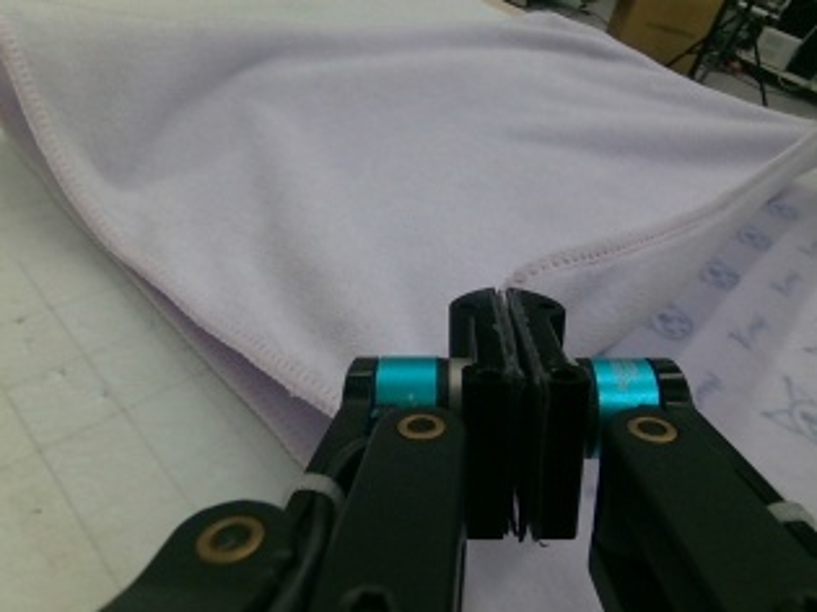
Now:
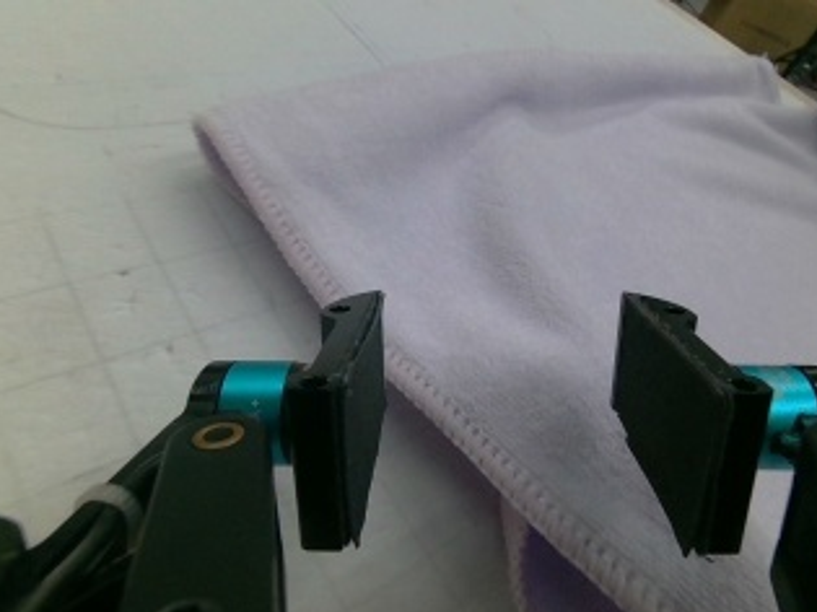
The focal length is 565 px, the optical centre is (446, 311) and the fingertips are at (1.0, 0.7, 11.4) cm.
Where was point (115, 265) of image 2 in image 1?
[11, 316]
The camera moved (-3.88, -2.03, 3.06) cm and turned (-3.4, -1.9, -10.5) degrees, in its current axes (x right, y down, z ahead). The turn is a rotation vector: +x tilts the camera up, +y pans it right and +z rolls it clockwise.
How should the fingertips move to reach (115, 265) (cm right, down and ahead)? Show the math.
Same point in image 1: (11, 316)
Lens distortion: small
Without the rotation = (11, 316) rotated by (3.4, 1.9, 10.5) degrees = (47, 207)
Disparity in x = 47 - 115 = -68 px
Pixels from centre = 47 - 446 = -399 px
Depth = (focal length * move right - pixels from centre * move ahead) / disparity = (565 * (-3.88) - (-399) * 3.06) / (-68) = (-2192.2 - (-1220.94)) / (-68) = -971.26 / (-68) = 14.3 cm
Right of the camera = (x - centre x) * depth / focal length = (115 - 446) * 14.3 / 565 = -8.4 cm
Down from the camera = (y - centre y) * depth / focal length = (265 - 311) * 14.3 / 565 = -1.2 cm
From the fingertips = (right, down, depth) - fingertips = (-8.4, -1.2, 14.3) - (1.0, 0.7, 11.4) = (-9.4, -1.9, 2.9) cm
Would closing now pinch that exact spot? no
